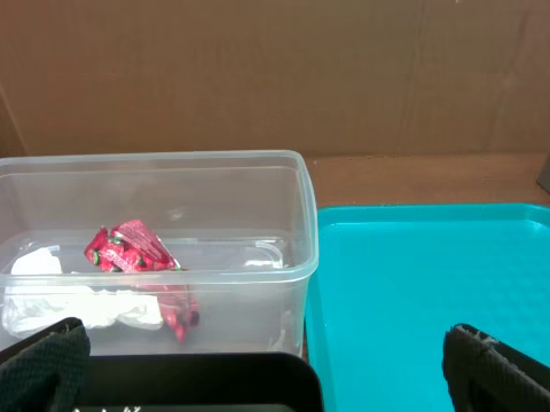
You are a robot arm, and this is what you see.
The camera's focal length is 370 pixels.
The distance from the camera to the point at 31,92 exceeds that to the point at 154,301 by 32.6 centimeters.
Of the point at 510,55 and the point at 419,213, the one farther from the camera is the point at 510,55.
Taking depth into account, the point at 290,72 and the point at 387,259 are 31.7 centimeters apart.
